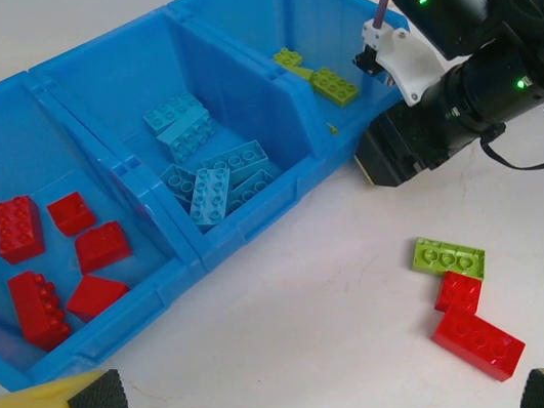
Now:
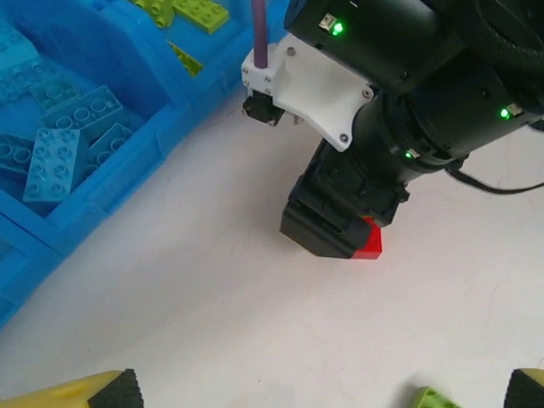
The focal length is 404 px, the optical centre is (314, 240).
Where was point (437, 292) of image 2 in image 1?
out of view
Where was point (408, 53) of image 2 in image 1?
moved
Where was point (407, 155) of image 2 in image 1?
moved
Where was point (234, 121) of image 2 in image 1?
[354, 179]
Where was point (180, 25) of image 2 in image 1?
[320, 99]
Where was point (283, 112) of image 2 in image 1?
moved
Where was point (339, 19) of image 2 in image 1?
moved
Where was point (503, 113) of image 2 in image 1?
moved
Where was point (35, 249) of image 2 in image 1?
[191, 260]
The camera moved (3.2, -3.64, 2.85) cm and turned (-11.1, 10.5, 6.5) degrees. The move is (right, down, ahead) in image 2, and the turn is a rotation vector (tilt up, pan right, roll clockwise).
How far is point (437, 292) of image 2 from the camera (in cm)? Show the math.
In image 1: out of view, so can't triangulate
Depth by eye ≈ 34.4 cm
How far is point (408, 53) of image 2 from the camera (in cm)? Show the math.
In image 1: it moved, so can't triangulate
Depth by eye ≈ 16.2 cm
